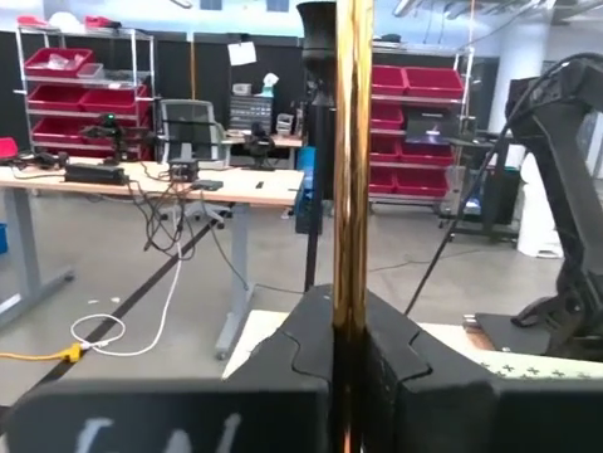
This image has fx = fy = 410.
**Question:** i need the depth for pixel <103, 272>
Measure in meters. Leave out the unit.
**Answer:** 2.70

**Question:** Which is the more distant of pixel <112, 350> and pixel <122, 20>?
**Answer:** pixel <122, 20>

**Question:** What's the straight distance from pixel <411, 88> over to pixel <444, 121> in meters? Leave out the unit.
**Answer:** 0.47

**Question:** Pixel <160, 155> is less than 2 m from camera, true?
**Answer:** no

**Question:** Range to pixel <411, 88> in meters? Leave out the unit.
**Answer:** 4.08

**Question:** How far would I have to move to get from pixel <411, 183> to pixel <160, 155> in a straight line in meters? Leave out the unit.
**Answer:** 2.51

